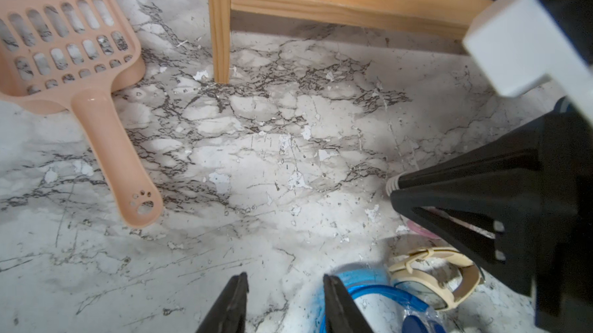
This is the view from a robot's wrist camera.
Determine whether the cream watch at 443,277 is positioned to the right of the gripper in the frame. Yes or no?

yes

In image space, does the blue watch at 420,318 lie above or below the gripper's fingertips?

In the photo, the blue watch at 420,318 is below the gripper's fingertips.

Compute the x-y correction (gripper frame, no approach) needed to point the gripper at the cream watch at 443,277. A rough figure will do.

The gripper should go 13 centimeters to the right and 7 centimeters down.

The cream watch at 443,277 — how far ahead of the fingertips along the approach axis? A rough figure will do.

I'd say 6 centimeters.

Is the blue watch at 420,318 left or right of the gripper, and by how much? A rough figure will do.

Close to 9 centimeters to the right.

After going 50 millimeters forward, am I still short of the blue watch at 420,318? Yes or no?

no

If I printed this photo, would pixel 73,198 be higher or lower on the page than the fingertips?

In the photo, pixel 73,198 appears higher than the fingertips.

